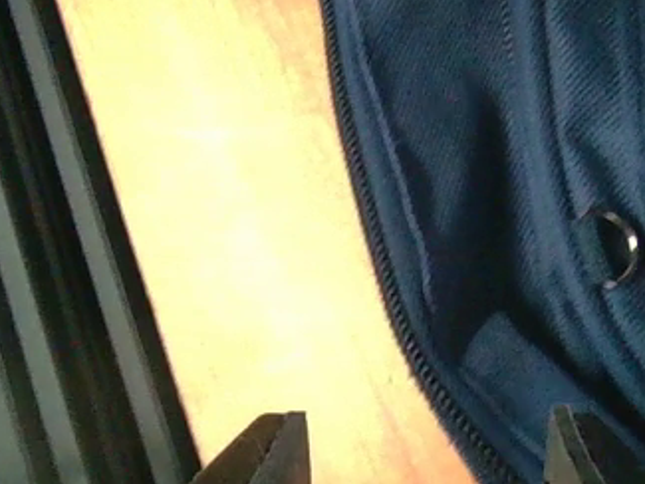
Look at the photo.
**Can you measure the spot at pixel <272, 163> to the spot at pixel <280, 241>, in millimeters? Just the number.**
22

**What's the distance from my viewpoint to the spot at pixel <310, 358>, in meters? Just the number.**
0.212

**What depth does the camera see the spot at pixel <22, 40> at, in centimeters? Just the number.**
25.6

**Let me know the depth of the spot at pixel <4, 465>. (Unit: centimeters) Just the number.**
24.5

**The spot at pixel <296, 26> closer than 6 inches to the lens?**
nope

